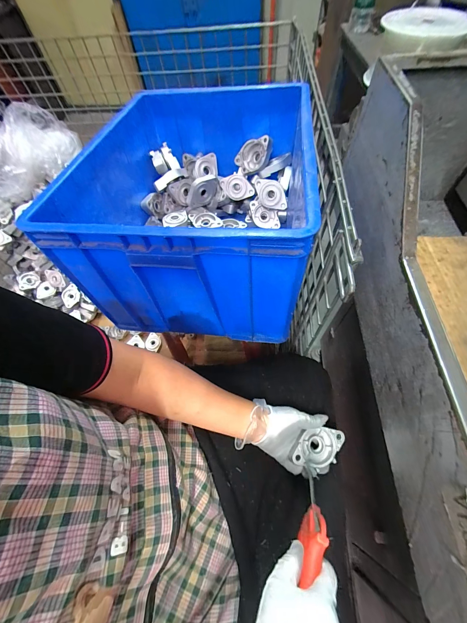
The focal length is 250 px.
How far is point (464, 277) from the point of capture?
1.053ft

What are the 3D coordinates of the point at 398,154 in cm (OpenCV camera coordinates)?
(21.3, -20.2, 32.4)

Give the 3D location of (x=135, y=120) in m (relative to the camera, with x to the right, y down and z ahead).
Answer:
(-0.236, -0.459, 0.604)

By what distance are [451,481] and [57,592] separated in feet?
1.068

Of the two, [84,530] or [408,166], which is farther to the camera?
[408,166]

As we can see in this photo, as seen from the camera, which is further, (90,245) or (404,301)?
(90,245)

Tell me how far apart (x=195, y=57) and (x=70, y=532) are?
127.4 centimetres

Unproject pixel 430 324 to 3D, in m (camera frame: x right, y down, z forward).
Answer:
(0.206, 0.014, 0.263)

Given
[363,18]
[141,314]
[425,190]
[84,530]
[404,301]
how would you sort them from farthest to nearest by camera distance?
[363,18] → [425,190] → [141,314] → [404,301] → [84,530]

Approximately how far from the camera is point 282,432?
16.33 inches

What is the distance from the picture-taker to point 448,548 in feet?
0.743

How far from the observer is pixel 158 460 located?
0.338 metres

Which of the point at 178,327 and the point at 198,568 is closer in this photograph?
the point at 198,568

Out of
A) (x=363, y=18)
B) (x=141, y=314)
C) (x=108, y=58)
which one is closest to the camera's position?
(x=141, y=314)

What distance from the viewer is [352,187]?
0.470 meters

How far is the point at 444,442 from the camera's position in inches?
9.27

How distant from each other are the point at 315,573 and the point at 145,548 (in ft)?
0.604

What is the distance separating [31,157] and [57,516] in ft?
3.949

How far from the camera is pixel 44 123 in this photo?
0.965 metres

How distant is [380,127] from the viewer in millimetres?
381

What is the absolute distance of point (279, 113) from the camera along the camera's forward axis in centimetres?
63.2

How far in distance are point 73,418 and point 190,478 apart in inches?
8.45

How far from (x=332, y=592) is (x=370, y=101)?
0.656 m
